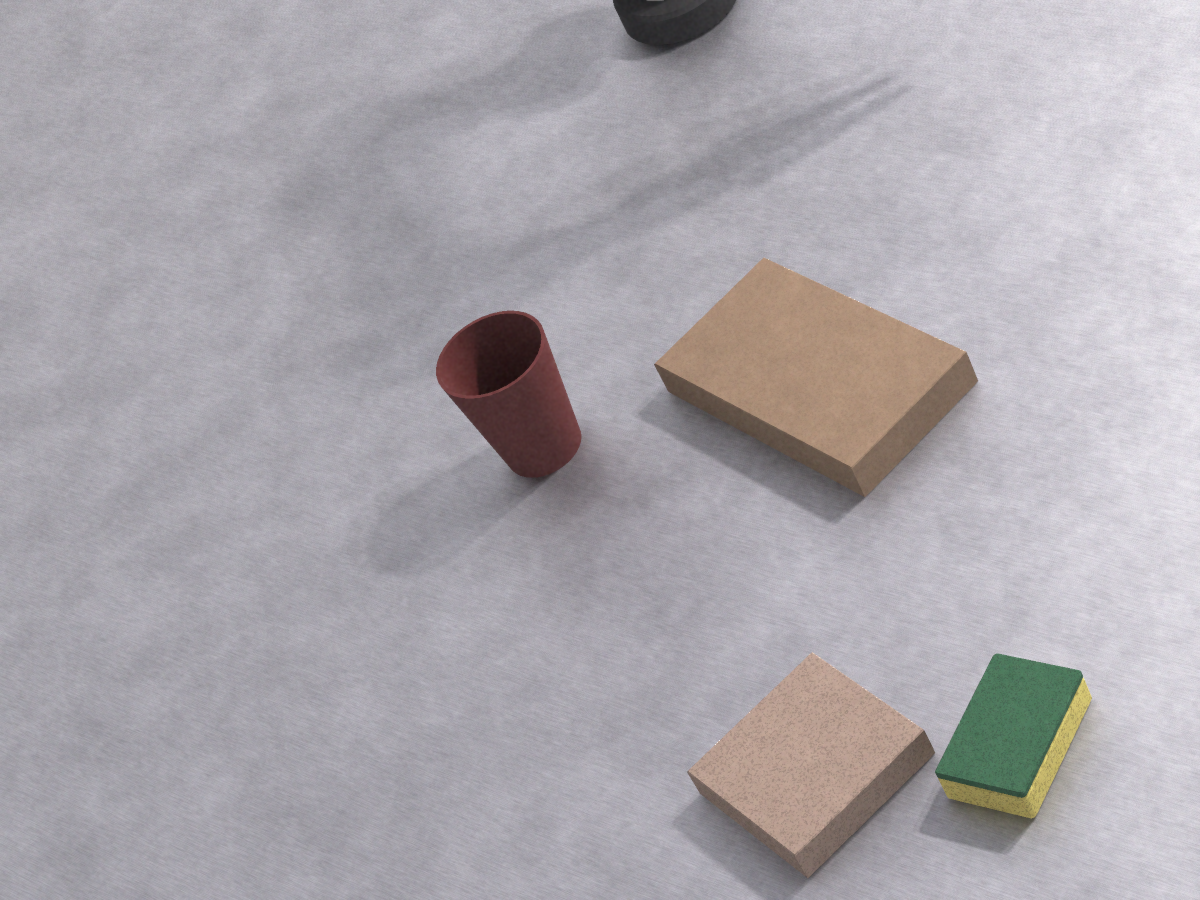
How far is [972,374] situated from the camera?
202.4 cm

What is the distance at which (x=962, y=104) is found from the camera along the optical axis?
2.25 metres

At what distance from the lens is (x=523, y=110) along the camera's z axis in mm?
2471

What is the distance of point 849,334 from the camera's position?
2.07 meters

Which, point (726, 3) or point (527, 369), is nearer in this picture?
point (527, 369)

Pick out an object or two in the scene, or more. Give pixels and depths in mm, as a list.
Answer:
- sponge (1014,735): 1767 mm
- box (817,375): 2051 mm

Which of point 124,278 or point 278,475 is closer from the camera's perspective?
point 278,475

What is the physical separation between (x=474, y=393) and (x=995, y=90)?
1.662 feet

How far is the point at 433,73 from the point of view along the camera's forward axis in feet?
8.41

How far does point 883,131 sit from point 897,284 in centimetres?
18.7

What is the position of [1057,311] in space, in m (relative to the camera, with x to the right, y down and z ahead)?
(0.345, -0.105, 2.050)

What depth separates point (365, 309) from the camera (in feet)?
7.76

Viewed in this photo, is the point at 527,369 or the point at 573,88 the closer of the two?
the point at 527,369

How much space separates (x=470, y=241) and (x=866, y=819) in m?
0.77

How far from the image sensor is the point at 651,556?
2.04 m

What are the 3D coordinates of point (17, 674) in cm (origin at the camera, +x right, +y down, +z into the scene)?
(-47.6, 18.3, 221.8)

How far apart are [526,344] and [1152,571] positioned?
1.775 ft

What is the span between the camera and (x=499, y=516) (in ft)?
6.99
